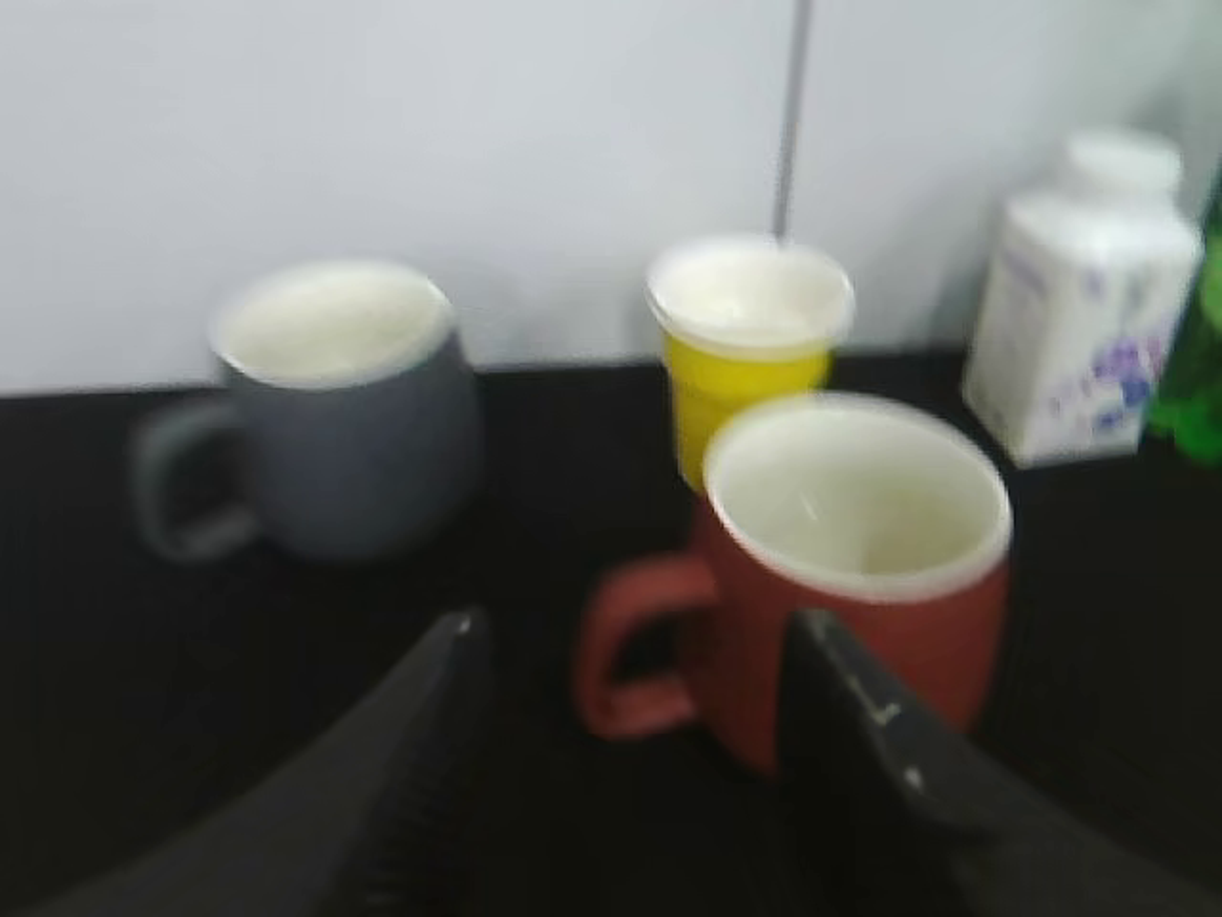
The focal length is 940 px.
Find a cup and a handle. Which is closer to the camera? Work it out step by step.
Cup: at (854, 507), depth ≈ 28.7 cm
Handle: at (663, 587), depth ≈ 24.0 cm
Depths: 24.0 < 28.7
Closer to the camera: handle
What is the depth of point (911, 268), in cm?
43.1
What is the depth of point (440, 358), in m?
0.32
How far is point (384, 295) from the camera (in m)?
0.35
